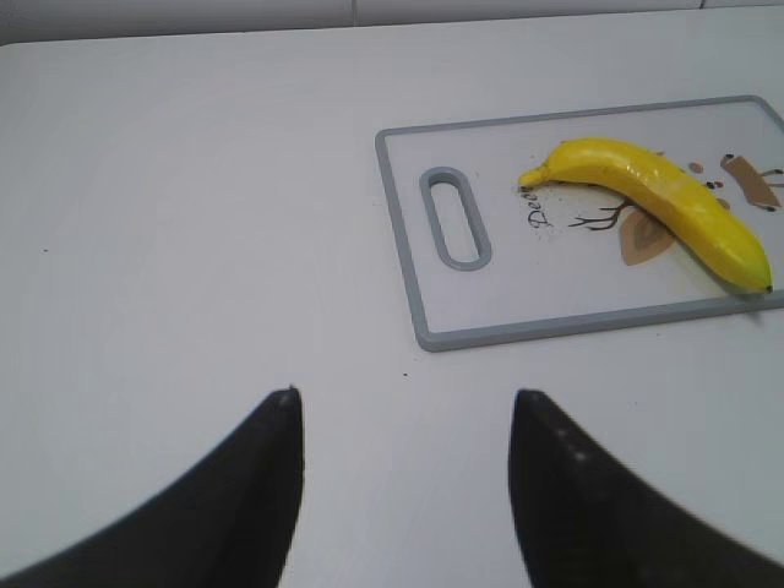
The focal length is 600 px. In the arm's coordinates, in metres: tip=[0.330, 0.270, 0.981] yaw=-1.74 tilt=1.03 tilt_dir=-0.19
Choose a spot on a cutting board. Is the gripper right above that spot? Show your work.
Cutting board: at (417, 282)
Spot straight below the gripper: below the picture
Offset right in the picture ≈ 0.018 m
Offset up in the picture ≈ 0.209 m
Picture right, in the arm's axes = (cos(yaw), sin(yaw)) = (cos(-1.74), sin(-1.74)) = (-0.168, -0.986)
Picture up, in the arm's axes = (-sin(yaw), cos(yaw)) = (0.986, -0.168)
Move = offset right × picture right + offset up × picture up = 0.018 × (-0.168, -0.986) + 0.209 × (0.986, -0.168) = (0.203, -0.053) m
New position = tip + move = (0.330, 0.270) + (0.203, -0.053) = (0.533, 0.217) m
Length of the move = √(0.203² + (-0.053)²) = 0.210 m
Lined up (within 0.02 m)? 0.210 ≥ 0.02, so no
